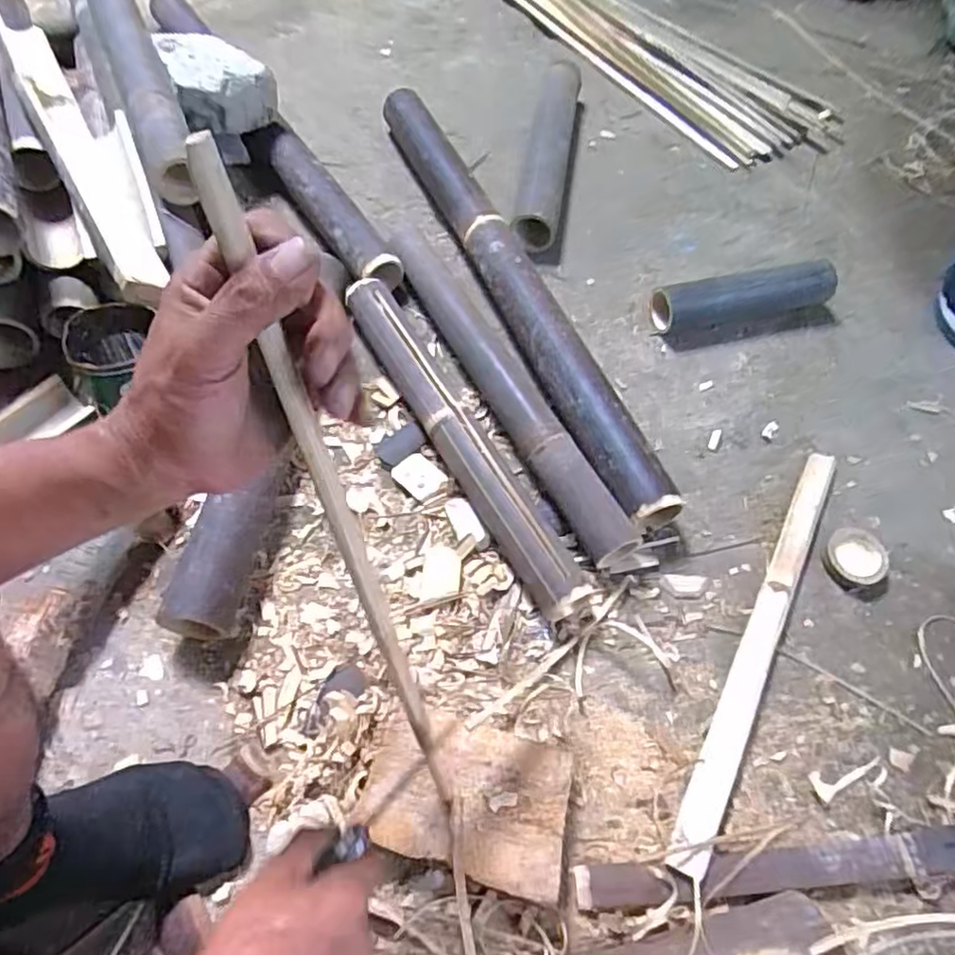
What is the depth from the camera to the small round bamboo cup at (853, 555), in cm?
70.0
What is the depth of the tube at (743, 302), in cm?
86.6
